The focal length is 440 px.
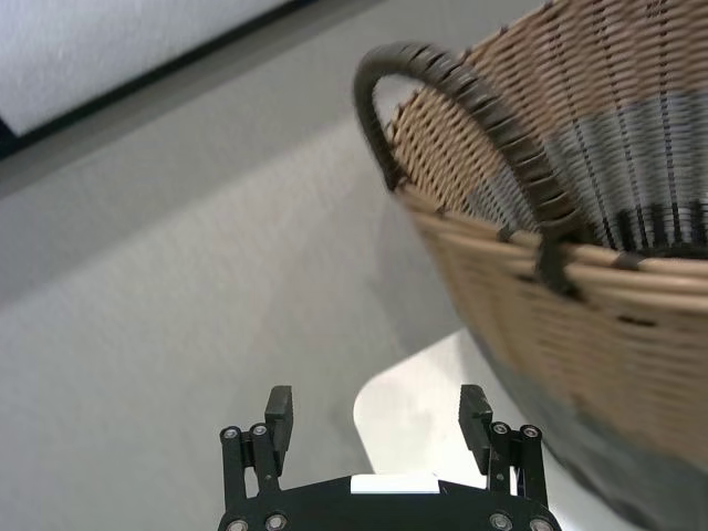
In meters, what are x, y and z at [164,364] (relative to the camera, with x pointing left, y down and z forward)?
(0.229, 0.117, 0.535)

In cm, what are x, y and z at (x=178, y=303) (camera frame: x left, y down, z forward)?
(20.0, 4.0, 50.8)

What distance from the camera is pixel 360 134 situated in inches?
19.78

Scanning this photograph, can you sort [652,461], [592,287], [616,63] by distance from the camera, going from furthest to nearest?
1. [616,63]
2. [652,461]
3. [592,287]

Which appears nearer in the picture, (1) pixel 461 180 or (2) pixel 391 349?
(1) pixel 461 180

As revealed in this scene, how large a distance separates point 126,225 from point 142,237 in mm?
20

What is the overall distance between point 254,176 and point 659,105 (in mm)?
407

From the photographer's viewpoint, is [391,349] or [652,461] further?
[391,349]

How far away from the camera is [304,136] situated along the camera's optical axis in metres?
0.481

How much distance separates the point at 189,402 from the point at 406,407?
0.287m

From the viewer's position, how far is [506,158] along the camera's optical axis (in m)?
0.136

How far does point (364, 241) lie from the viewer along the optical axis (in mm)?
565

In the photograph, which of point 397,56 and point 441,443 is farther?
point 441,443

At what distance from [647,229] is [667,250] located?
3.0cm

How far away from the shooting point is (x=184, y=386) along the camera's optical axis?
1.833ft

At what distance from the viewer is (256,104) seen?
448 mm

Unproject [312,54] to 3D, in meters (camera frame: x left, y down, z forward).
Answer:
(0.038, -0.223, 0.448)

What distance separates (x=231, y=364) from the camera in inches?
22.45

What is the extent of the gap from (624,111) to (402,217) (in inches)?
10.39

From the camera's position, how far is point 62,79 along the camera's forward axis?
36.7cm

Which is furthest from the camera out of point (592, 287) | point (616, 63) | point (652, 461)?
point (616, 63)

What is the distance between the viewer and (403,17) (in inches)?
18.33

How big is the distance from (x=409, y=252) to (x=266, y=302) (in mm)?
205
